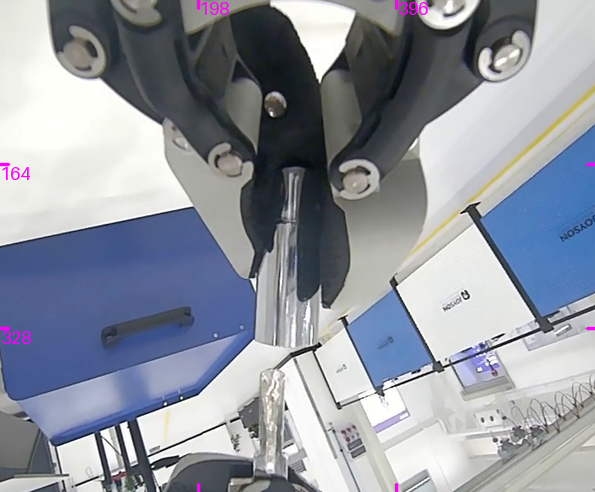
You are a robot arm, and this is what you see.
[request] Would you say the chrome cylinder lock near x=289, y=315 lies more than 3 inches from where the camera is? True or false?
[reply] True.
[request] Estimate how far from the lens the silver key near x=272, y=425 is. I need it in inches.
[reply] 4.9
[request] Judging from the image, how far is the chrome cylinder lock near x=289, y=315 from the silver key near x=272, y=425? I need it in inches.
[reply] 1.4
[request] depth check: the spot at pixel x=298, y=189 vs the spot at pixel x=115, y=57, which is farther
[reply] spot at pixel x=298, y=189
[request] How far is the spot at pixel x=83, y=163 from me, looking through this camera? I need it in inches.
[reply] 19.8
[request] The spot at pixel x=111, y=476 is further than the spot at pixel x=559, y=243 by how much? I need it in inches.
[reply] 23.1
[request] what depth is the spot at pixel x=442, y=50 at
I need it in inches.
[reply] 2.7
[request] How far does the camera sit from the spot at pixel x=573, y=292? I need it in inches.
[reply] 124.6
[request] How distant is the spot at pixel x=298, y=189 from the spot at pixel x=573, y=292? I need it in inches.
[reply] 147.9
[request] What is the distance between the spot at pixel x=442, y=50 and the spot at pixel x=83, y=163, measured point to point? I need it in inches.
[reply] 20.8
